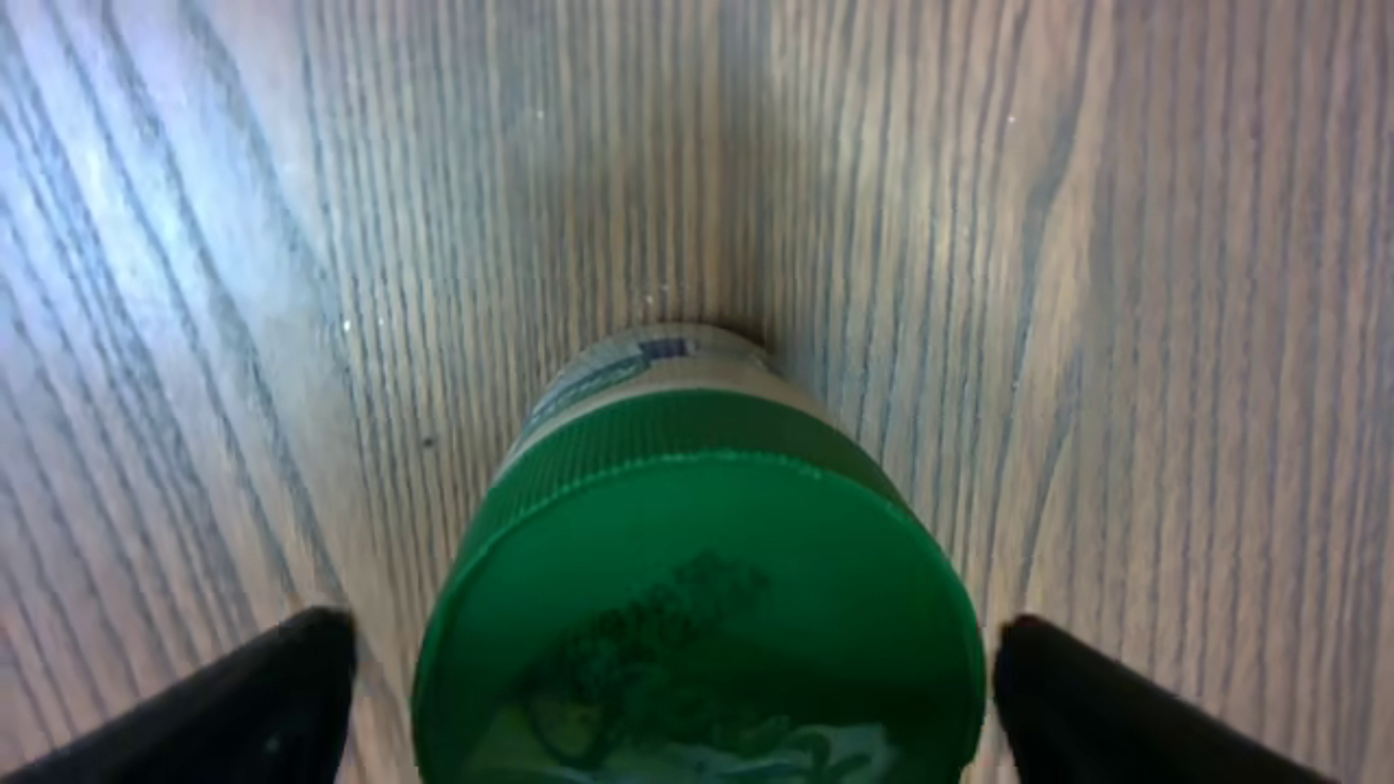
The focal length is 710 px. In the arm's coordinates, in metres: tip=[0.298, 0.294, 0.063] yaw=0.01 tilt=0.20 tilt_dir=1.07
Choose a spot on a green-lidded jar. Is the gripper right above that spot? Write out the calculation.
Green-lidded jar: pixel (704, 628)
Spot straight below the gripper: (689, 648)
Error right in the picture ≈ -0.001 m
Error up in the picture ≈ 0.018 m
Picture right, in the arm's axes = (cos(yaw), sin(yaw)) = (cos(0.01), sin(0.01)) = (1.000, 0.010)
Picture up, in the arm's axes = (-sin(yaw), cos(yaw)) = (-0.010, 1.000)
Move = error right × picture right + error up × picture up = -0.001 × (1.000, 0.010) + 0.018 × (-0.010, 1.000) = (-0.001, 0.018) m
Goal = tip + move = (0.298, 0.294) + (-0.001, 0.018) = (0.297, 0.312) m
Length of the move = √((-0.001)² + 0.018²) = 0.018 m
Lined up (within 0.02 m)? 0.018 < 0.02, so yes
